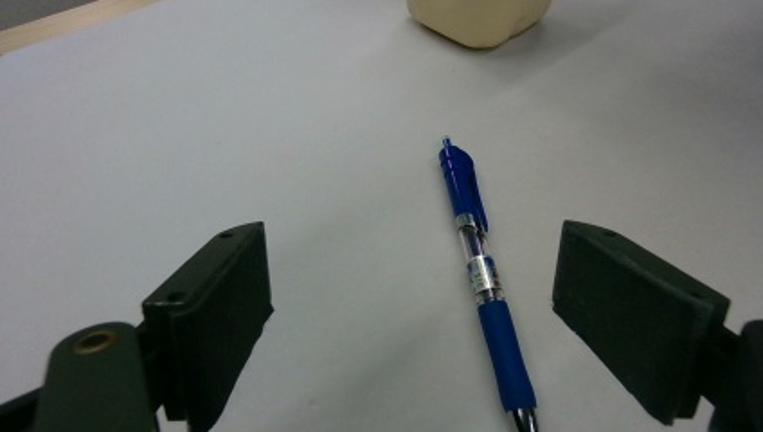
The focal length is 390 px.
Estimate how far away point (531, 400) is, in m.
0.133
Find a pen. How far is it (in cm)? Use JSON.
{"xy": [515, 387], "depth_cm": 13.5}
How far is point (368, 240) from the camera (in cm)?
18.5
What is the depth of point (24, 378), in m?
0.153
